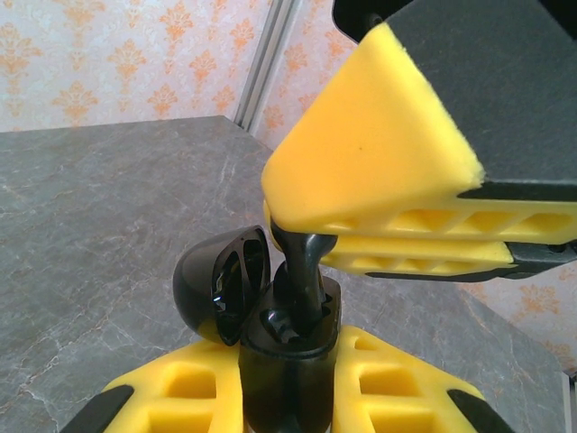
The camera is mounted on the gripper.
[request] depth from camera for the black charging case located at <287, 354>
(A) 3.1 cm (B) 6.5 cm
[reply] B
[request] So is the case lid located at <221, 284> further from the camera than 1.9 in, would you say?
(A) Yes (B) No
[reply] A
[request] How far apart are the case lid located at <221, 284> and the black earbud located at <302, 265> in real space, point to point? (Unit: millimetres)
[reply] 17 mm
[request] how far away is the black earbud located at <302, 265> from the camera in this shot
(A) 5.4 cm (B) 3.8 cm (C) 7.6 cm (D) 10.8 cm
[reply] C
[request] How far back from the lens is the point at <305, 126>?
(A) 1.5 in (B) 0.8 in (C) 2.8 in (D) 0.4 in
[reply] C
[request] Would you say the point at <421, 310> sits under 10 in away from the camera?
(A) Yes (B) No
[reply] B
